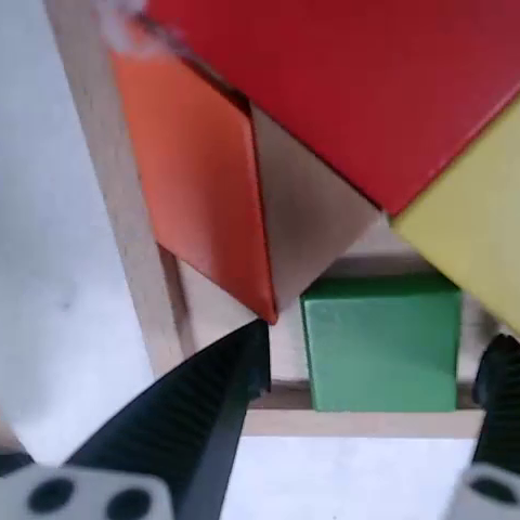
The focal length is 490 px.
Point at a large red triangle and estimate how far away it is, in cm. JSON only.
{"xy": [389, 88], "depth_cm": 9.7}
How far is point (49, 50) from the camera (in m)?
0.105
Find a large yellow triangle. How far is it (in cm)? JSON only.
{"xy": [519, 239], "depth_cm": 10.9}
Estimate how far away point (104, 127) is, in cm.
10.9
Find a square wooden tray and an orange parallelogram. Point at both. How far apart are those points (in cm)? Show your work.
Square wooden tray: pixel (119, 217), depth ≈ 11.9 cm
Orange parallelogram: pixel (199, 184), depth ≈ 11.1 cm
Gap in the image plane ≈ 2.2 cm
Depth gap = 11.9 - 11.1 = 0.8 cm
Total distance = √(gap in the image plane² + depth gap²) = √(2.2² + 0.8²) = 2.3 cm
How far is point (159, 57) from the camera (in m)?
0.099
